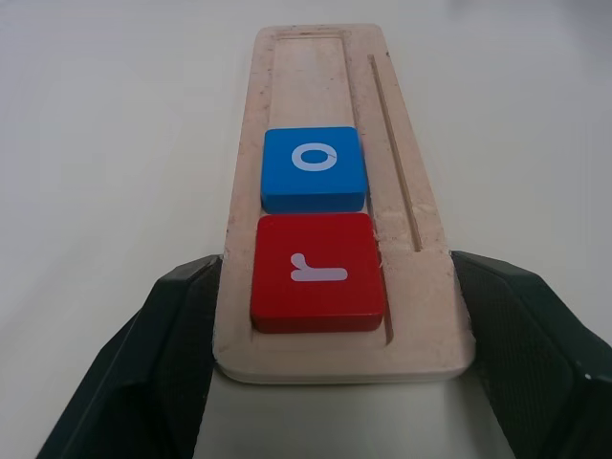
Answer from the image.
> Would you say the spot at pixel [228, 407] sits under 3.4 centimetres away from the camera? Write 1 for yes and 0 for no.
0
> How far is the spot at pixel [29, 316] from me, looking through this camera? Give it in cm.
Depth: 10.3 centimetres.
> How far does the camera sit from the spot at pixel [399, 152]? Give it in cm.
I'd say 12.4 centimetres.
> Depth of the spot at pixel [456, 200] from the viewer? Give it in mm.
About 122 millimetres from the camera.
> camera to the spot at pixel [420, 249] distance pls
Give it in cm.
Depth: 10.1 centimetres.
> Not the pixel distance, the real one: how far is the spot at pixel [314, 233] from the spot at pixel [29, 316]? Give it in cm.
The distance is about 8.2 centimetres.
